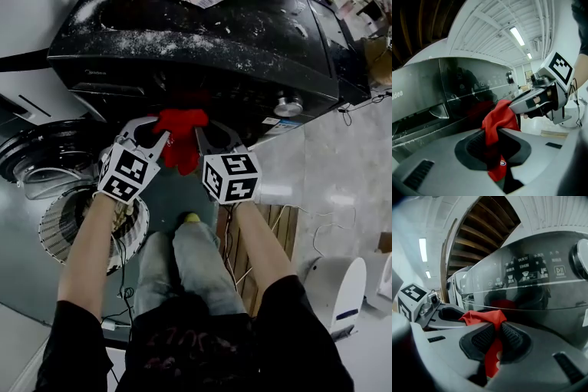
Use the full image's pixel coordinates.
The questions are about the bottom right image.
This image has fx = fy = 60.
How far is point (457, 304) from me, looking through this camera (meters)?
Its depth is about 0.677 m.

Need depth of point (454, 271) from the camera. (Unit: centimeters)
Point (454, 271) sits about 141.8 cm away.

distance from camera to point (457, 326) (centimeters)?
Maybe 10.8 cm.

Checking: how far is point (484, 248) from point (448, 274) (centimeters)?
Roughly 114.4 cm.

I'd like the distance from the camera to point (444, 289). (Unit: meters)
Maybe 1.287 m.

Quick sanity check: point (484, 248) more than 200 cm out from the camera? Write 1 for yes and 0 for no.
0

